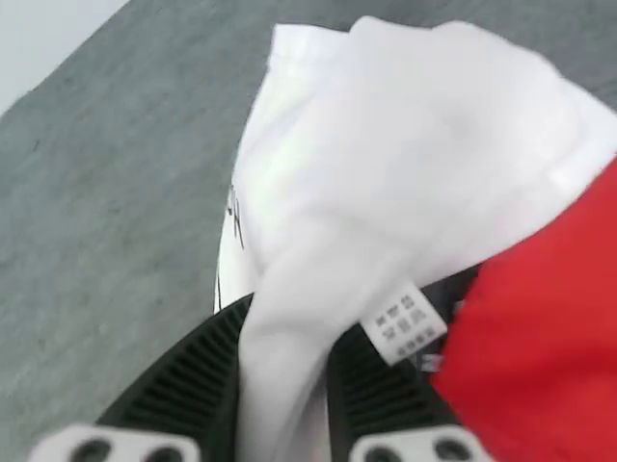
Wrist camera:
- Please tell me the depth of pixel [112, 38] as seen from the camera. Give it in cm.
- About 31.6cm
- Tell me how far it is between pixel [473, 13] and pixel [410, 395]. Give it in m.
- About 0.262m
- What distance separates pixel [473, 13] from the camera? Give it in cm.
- About 27.4cm
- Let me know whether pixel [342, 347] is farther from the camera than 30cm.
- Nope
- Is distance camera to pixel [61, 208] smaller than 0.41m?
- Yep
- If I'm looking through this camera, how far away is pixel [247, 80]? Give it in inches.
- About 11.6in
